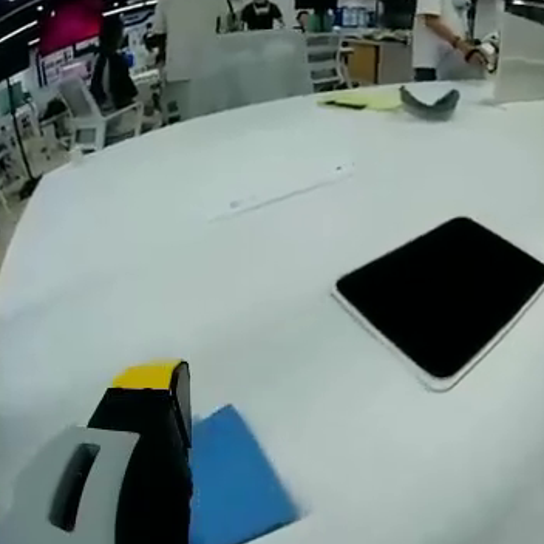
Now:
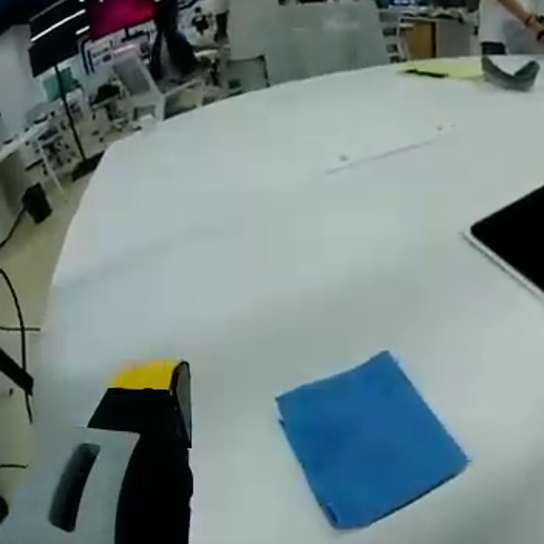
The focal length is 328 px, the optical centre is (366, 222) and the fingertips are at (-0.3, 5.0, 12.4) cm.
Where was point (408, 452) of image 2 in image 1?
[244, 496]
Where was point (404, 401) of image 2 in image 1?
[244, 451]
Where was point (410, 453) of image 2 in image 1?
[245, 498]
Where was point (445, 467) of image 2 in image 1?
[277, 514]
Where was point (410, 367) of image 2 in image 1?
[254, 421]
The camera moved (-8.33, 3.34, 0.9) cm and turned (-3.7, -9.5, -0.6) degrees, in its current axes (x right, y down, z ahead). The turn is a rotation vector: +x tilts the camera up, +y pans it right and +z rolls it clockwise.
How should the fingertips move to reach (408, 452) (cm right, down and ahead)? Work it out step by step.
Same point in image 1: (244, 496)
Lens distortion: too large to triangulate
Depth by eye ≈ 16.7 cm
Right of the camera ≈ 2.7 cm
Down from the camera ≈ 14.3 cm
Offset = (right, down, depth) - fingertips = (2.7, 14.3, 16.7) - (-0.3, 5.0, 12.4) = (3.0, 9.3, 4.3) cm
Between the fingers? no
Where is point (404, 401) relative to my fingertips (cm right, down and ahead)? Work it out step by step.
Same point in image 1: (244, 451)
Lens distortion: too large to triangulate
Depth by eye ≈ 19.7 cm
Right of the camera ≈ 2.6 cm
Down from the camera ≈ 12.0 cm
Offset = (right, down, depth) - fingertips = (2.6, 12.0, 19.7) - (-0.3, 5.0, 12.4) = (2.9, 7.0, 7.3) cm
Between the fingers? no
